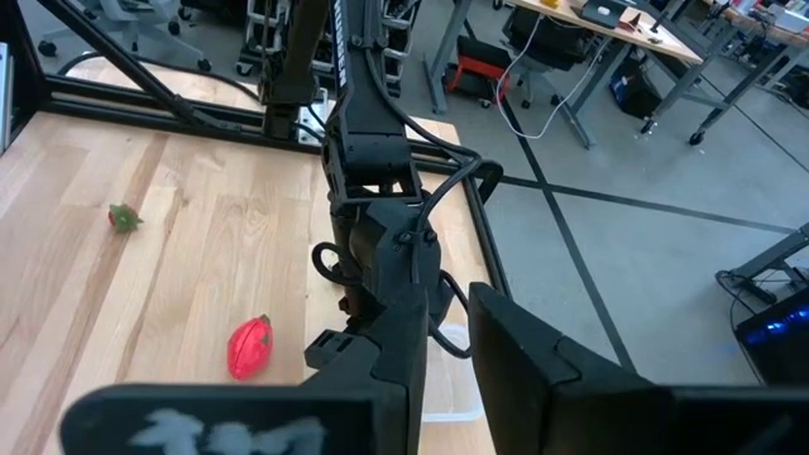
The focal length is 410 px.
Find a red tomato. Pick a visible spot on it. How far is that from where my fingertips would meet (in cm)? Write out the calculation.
Where the fingertips would meet: at (446, 299), depth ~ 10.9 cm
Red tomato: at (250, 339), depth ~ 46.1 cm
Ahead = object depth - fingertip depth = 46.1 - 10.9 = 35.2 cm
Right of the fingertips ~ -18.7 cm
Down from the fingertips ~ 10.5 cm
Total distance = sqrt(ahead**2 + right**2 + down**2) = sqrt(35.2**2 + (-18.7)**2 + 10.5**2) = 41.2 cm
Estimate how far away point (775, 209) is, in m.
3.37
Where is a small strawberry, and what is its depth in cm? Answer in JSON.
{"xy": [121, 215], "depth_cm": 52.3}
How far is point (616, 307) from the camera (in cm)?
203.1
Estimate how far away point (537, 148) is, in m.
2.85
